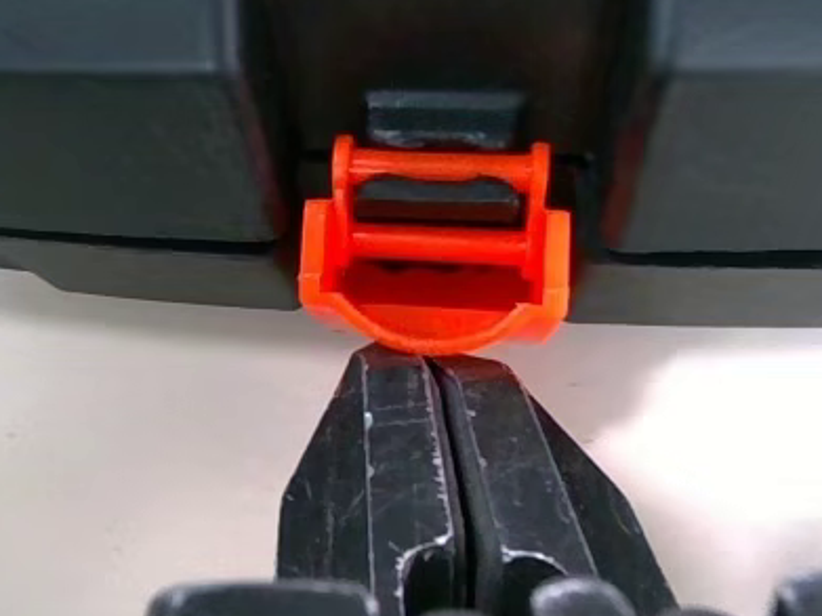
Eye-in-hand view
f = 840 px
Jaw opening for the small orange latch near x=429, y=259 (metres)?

Best guess: 0.026 m.

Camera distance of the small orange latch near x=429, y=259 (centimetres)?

Roughly 8.5 cm.

